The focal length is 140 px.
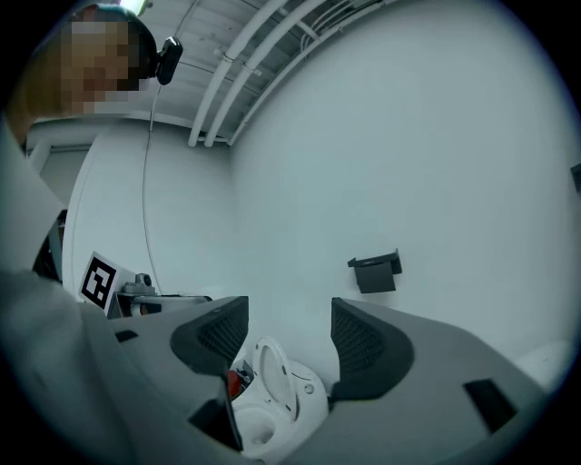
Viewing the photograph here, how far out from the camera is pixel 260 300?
3.524 feet

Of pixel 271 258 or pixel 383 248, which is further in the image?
pixel 271 258

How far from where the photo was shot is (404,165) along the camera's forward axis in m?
0.41

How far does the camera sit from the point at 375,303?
0.49 m

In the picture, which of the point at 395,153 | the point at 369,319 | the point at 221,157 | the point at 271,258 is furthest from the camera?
the point at 221,157

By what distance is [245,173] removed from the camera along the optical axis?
1.23 metres

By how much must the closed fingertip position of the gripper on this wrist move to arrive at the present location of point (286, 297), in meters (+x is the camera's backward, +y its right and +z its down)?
(-0.754, -0.017, 0.392)

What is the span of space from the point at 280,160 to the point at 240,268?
3.229 ft

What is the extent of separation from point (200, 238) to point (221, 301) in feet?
4.00

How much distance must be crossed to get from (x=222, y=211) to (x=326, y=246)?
1.09m

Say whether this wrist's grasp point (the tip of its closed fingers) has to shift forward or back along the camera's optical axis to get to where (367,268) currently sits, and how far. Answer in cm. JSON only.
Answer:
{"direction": "forward", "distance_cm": 33.4}

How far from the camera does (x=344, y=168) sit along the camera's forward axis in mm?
585

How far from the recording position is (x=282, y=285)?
0.88 m

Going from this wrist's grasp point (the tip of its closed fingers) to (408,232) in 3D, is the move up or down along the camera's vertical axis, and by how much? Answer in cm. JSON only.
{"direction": "up", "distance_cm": 4.4}

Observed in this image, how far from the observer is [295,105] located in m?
0.78

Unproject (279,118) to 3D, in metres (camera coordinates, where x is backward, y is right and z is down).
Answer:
(-0.904, -0.085, -0.882)

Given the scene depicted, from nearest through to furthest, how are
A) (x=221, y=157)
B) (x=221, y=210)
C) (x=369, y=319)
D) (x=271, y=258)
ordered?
(x=369, y=319)
(x=271, y=258)
(x=221, y=210)
(x=221, y=157)

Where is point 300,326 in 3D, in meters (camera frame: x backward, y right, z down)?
(-0.769, 0.070, 0.610)

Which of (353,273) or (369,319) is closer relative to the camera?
(369,319)

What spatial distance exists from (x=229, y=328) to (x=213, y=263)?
1.20 metres

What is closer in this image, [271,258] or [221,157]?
[271,258]

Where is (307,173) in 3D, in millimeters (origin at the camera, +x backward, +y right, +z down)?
(-736, 97, -324)

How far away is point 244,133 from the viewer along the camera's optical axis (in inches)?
50.83

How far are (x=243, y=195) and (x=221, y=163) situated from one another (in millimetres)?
634

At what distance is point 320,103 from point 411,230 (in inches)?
32.97

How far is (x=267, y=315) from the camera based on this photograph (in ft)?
3.29

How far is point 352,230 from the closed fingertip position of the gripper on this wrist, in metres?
0.55
